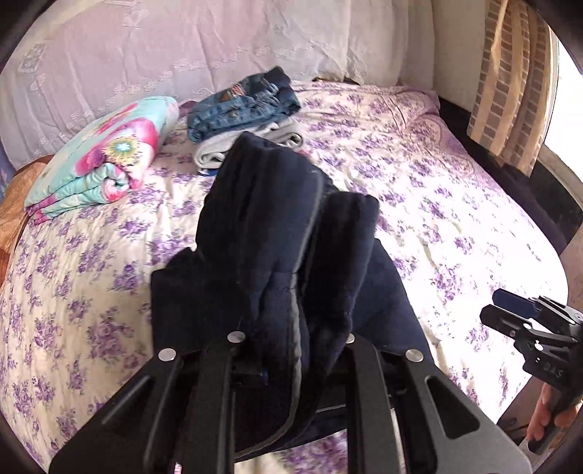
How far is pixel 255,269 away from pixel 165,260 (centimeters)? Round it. about 26 centimeters
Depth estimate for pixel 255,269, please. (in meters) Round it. about 0.08 meters
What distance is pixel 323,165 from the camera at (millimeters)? about 451 millimeters
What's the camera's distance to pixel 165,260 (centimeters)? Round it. about 28 centimeters
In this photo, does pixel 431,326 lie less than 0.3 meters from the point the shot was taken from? yes
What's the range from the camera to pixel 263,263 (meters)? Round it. about 0.08 meters
